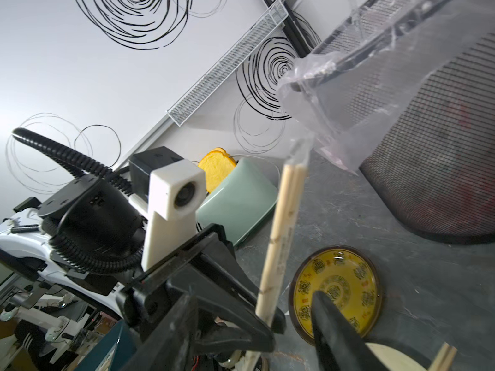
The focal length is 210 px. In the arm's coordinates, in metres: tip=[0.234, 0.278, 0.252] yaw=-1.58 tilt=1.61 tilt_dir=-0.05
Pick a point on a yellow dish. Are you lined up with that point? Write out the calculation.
Yellow dish: pixel (336, 284)
Going straight down, the gripper lands: below the image
Error right in the image: about -0.025 m
Error up in the image: about 0.182 m
Image right, in the arm's axes = (cos(yaw), sin(yaw)) = (cos(-1.58), sin(-1.58)) = (-0.009, -1.000)
Image up, in the arm's axes = (-sin(yaw), cos(yaw)) = (1.000, -0.009)
Move = error right * image right + error up * image up = -0.025 * (-0.009, -1.000) + 0.182 * (1.000, -0.009) = (0.182, 0.023) m
Target = tip + move = (0.234, 0.278) + (0.182, 0.023) = (0.416, 0.301) m
Distance to move = sqrt(0.182^2 + 0.023^2) = 0.183 m
Lined up (within 0.02 m)? 0.183 >= 0.02, so no
